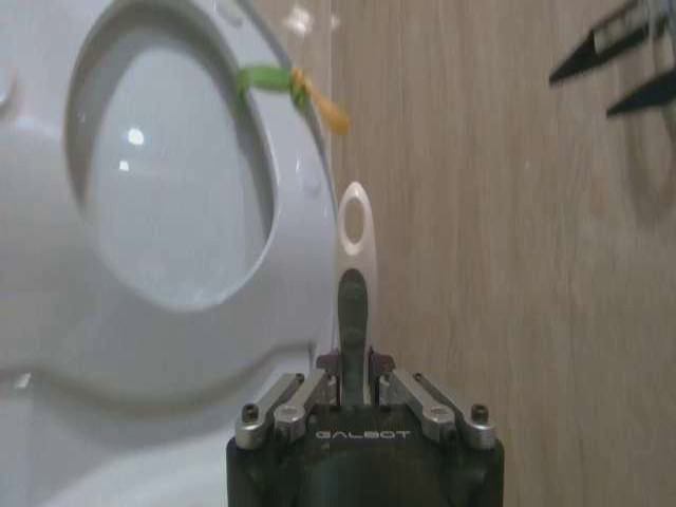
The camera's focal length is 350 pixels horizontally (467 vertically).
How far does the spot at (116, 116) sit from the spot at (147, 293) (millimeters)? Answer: 185 mm
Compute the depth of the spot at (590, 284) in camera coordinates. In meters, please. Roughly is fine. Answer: 0.50 m
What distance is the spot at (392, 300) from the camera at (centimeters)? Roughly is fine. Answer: 79 cm
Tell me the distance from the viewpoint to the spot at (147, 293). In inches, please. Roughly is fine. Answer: 12 in
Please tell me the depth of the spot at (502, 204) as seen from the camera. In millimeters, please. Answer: 606 mm
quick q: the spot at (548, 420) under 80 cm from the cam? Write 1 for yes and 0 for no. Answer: 1
